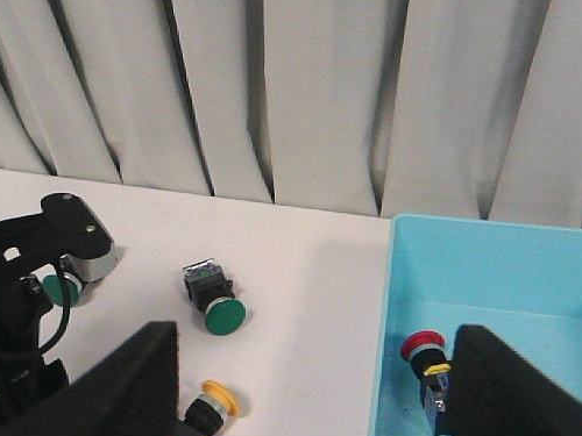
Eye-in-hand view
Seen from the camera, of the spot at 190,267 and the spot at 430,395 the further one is the spot at 190,267.
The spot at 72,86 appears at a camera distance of 25.5 in.
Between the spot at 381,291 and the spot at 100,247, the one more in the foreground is the spot at 100,247.
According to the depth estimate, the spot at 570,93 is 19.5 in from the camera.
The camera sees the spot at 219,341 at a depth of 21.1 in.
